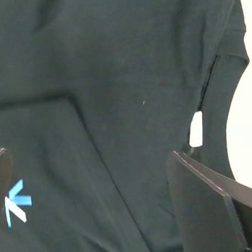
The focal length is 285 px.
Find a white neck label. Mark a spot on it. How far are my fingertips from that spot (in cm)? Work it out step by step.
Where the fingertips would meet: pixel (87, 159), depth: about 14.9 cm
White neck label: pixel (195, 128), depth: about 26.5 cm
Ahead = object depth - fingertip depth = 26.5 - 14.9 = 11.6 cm
Right of the fingertips: about 10.0 cm
Down from the fingertips: about -1.5 cm
Distance = sqrt(ahead^2 + right^2 + down^2) = sqrt(11.6^2 + 10.0^2 + (-1.5)^2) = 15.4 cm
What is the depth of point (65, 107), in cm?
27.1
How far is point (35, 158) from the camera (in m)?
0.284
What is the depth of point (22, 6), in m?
0.258
